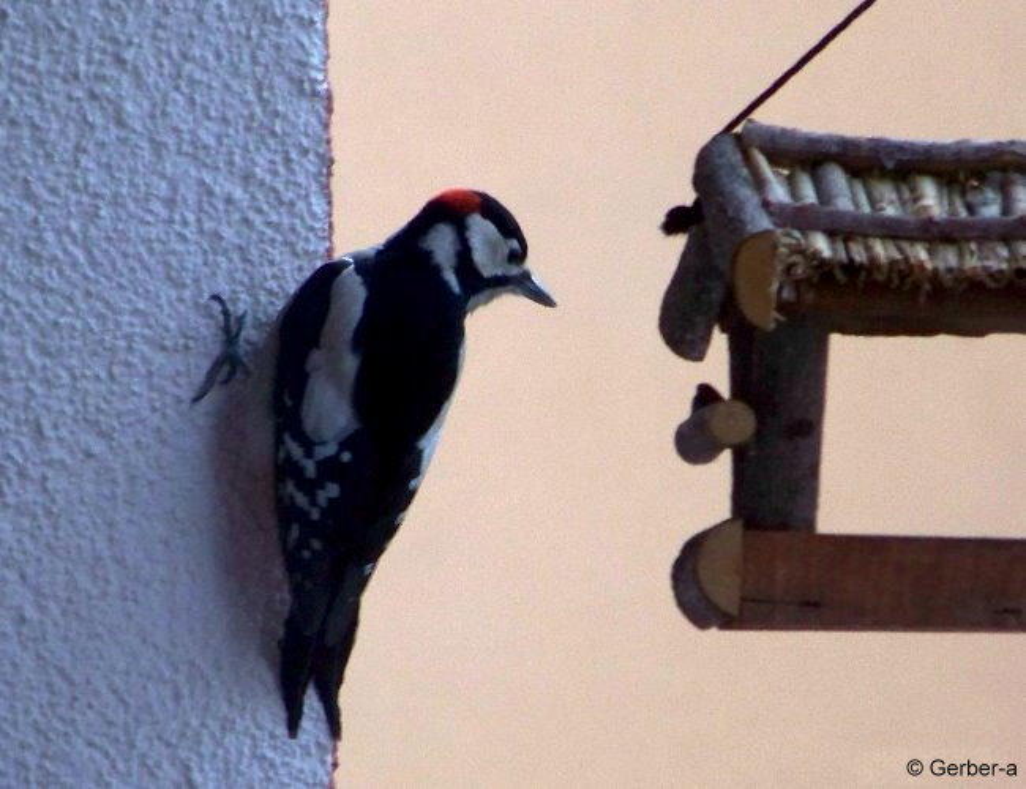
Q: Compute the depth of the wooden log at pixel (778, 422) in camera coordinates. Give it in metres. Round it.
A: 1.06
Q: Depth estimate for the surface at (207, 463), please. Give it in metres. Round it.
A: 1.04
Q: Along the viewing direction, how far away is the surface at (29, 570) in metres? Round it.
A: 1.01
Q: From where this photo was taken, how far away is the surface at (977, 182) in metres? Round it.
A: 1.03
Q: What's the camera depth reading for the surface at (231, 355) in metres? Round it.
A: 1.04
